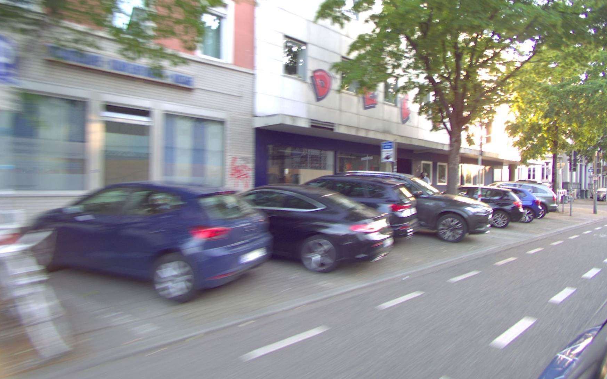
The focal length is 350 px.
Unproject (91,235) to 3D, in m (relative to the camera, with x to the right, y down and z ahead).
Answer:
(-2.95, 0.62, 4.73)

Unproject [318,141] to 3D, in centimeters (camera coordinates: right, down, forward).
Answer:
(60, -188, 1404)

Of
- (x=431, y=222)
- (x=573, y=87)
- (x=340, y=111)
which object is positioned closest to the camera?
(x=431, y=222)

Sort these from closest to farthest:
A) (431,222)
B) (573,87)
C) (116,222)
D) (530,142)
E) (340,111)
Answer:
(116,222), (431,222), (340,111), (573,87), (530,142)

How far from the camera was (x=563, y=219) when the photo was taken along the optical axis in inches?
640

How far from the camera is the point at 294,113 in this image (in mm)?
13100

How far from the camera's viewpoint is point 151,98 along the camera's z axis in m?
9.63

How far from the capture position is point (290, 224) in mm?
6117

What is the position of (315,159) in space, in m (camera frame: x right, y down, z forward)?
(0.72, -1.77, 21.04)

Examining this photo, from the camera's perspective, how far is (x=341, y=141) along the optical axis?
14964mm

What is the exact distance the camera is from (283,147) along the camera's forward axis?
14.6 m

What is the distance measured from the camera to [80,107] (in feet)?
28.2

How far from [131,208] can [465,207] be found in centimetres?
793

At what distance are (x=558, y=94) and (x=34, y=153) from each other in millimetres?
20889

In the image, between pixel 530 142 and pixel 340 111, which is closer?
pixel 340 111

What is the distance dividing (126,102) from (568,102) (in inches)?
765

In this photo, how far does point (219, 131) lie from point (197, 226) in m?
7.60

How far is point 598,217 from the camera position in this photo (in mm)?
18239

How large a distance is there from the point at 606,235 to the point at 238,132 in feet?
39.7

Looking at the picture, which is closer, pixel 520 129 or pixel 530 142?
pixel 520 129

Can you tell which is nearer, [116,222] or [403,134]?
[116,222]

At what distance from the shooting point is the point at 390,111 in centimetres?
1723

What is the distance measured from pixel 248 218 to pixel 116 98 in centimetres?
661
